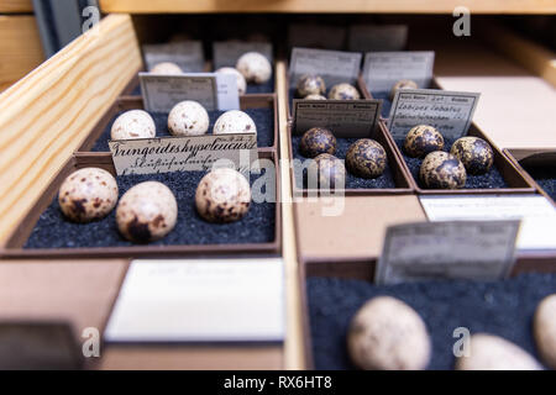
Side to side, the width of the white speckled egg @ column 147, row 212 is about 27 millimeters.
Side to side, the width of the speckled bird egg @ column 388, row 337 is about 28 millimeters.
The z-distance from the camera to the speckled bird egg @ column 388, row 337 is 201 millimeters.
